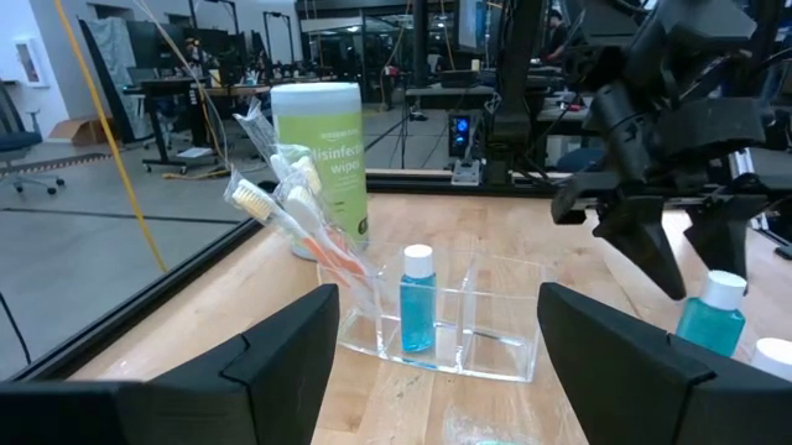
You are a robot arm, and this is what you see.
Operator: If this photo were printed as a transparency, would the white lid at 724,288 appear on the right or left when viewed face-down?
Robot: left
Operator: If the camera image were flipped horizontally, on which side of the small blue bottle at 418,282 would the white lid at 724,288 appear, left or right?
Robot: left
